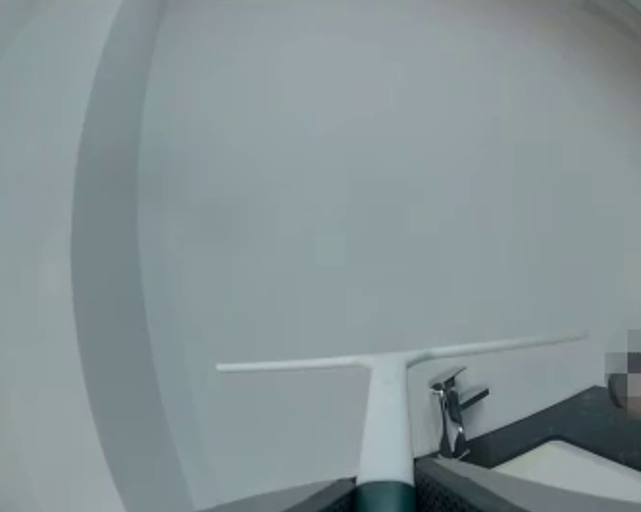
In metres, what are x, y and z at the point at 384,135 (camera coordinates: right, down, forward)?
(0.137, -0.281, 0.660)

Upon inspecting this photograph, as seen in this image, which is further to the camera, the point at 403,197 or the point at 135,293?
the point at 403,197

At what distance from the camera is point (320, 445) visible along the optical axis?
49.0cm

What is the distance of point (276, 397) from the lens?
20.13 inches

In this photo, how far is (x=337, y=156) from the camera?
2.104ft

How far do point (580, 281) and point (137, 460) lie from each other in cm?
106.7

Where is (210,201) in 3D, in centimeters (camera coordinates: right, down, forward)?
(-22.1, -11.4, 60.1)

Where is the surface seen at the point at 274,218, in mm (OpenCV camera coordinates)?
(-92, -75, 598)

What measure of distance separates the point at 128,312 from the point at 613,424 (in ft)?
3.269

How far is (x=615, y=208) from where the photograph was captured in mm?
675

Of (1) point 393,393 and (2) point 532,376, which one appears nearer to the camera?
(1) point 393,393

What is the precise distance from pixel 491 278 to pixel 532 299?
13.1 cm

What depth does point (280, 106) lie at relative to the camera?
0.668m

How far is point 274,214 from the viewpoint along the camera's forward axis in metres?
0.601

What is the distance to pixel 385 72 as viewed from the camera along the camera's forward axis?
0.711m

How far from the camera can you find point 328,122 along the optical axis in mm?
662

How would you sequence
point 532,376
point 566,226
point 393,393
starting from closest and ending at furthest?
point 393,393 < point 532,376 < point 566,226

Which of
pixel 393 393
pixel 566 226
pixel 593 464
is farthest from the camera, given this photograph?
pixel 566 226

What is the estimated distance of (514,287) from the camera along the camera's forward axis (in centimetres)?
58.7

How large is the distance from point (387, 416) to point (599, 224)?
0.995m

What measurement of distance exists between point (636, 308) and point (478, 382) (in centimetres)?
69.2

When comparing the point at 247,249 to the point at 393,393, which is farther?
the point at 247,249

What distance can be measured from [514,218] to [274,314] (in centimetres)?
60.7
